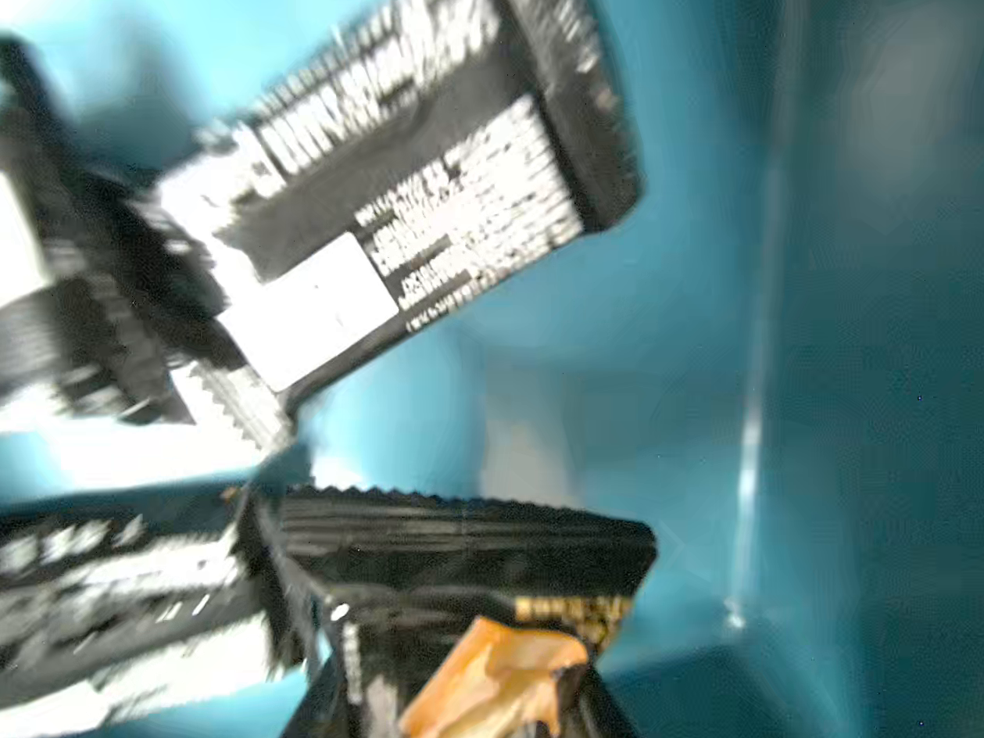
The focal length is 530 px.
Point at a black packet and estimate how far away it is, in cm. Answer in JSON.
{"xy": [431, 155], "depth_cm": 9.4}
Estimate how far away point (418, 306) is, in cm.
10.3
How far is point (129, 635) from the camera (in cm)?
10.6
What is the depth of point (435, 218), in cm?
9.8
